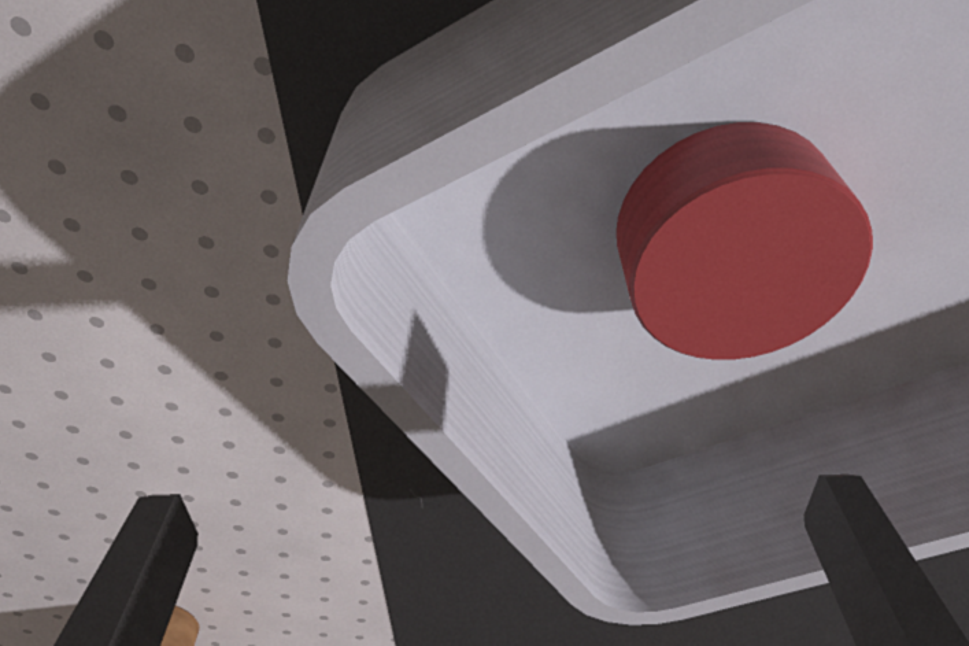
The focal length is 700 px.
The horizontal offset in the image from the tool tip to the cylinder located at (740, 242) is 2 in to the right.
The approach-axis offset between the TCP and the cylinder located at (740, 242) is 2 in.
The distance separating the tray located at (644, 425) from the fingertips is 4 in.
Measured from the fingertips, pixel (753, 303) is 3 in away.
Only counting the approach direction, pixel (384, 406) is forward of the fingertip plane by 1 in.
